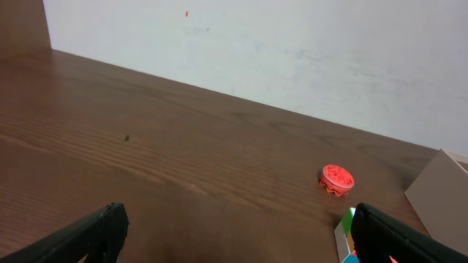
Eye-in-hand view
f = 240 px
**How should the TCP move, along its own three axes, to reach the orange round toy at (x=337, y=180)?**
16.1 cm right; 16.1 cm down; 23.3 cm forward

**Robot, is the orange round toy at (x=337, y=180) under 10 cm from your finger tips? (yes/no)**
No

